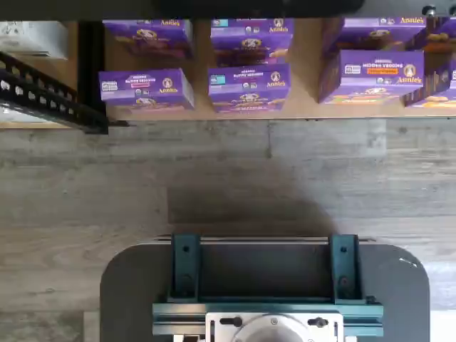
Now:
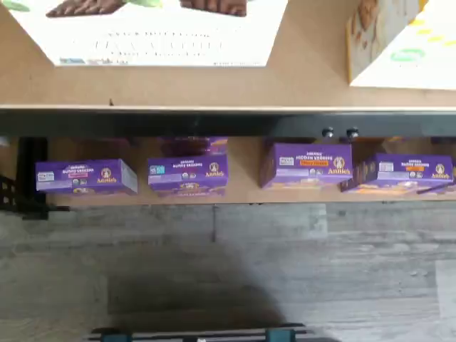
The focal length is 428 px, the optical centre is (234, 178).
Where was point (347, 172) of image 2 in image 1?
[417, 81]
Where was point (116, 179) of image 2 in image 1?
[177, 89]
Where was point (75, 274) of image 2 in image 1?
[136, 186]
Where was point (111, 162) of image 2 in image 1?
[172, 71]
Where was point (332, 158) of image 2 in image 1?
[402, 66]
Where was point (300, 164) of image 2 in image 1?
[367, 73]
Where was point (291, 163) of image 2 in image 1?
[358, 71]
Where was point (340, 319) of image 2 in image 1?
[394, 235]
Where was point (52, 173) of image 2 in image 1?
[115, 83]
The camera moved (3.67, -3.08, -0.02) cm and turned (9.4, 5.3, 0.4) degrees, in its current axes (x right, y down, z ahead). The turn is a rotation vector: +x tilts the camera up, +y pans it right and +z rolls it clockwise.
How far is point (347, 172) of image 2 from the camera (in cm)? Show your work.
Match in image 1: (417, 81)
Lens distortion: small
With the camera's turn undone = (417, 81) rotated by (-9.4, -5.3, -0.4) degrees = (368, 154)
Shift in x = 368 - 347 = 21 px
Pixels from centre = 368 - 234 = 134 px
Depth = (focal length * move right - pixels from centre * move ahead) / shift = (428 * 3.67 - 134 * (-0.02)) / 21 = (1570.76 - (-2.68)) / 21 = 1573.44 / 21 = 74.9 cm
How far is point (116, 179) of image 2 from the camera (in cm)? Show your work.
Match in image 1: (177, 89)
Lens distortion: small
With the camera's turn undone = (177, 89) rotated by (-9.4, -5.3, -0.4) degrees = (137, 160)
Shift in x = 137 - 116 = 21 px
Pixels from centre = 137 - 234 = -97 px
Depth = (focal length * move right - pixels from centre * move ahead) / shift = (428 * 3.67 - (-97) * (-0.02)) / 21 = (1570.76 - 1.94) / 21 = 1568.82 / 21 = 74.7 cm
